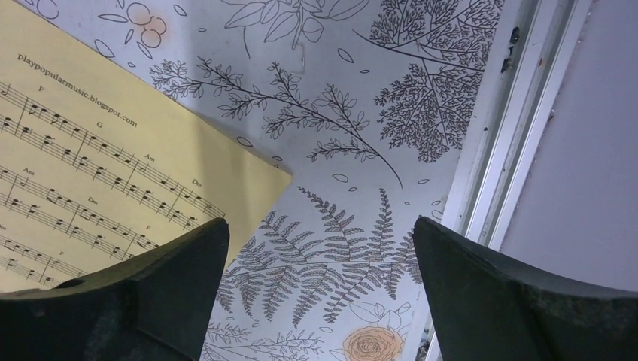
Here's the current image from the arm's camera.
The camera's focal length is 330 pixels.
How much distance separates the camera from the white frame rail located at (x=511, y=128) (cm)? 17.5 centimetres
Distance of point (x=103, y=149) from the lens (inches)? 6.3 inches
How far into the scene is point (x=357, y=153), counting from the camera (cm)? 16.4 centimetres
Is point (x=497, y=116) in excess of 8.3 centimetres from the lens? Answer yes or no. Yes
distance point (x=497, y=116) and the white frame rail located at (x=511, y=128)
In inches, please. 0.5 inches
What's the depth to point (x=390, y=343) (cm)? 22.3 centimetres
